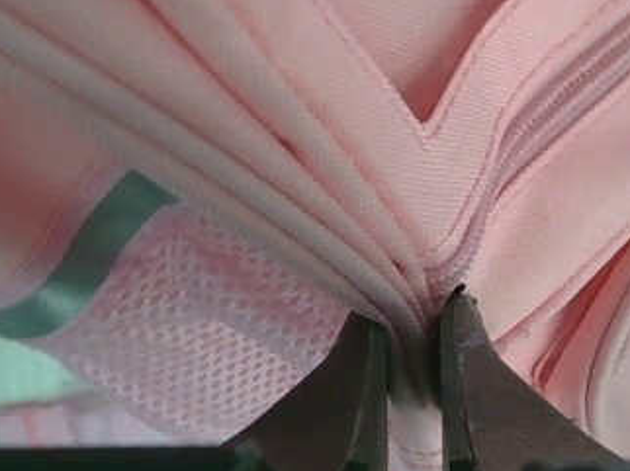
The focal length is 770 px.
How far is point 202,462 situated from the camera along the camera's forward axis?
1.46 inches

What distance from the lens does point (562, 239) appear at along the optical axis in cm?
17.8

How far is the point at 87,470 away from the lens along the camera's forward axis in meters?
0.04

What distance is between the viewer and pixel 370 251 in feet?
0.44

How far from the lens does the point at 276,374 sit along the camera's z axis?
148mm

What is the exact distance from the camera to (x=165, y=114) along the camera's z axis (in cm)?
12.3

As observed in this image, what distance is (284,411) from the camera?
9.3 centimetres

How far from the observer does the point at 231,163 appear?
12.5 centimetres
